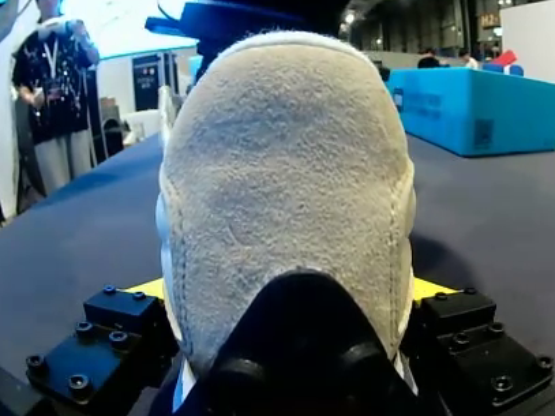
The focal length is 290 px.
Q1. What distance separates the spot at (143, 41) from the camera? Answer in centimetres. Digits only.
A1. 151.3

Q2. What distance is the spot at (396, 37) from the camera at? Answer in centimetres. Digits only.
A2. 565.7

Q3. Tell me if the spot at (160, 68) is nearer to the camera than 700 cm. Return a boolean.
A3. true

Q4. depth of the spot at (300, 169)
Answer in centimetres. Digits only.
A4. 5.8

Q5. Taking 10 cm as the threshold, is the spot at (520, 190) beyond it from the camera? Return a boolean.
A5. true

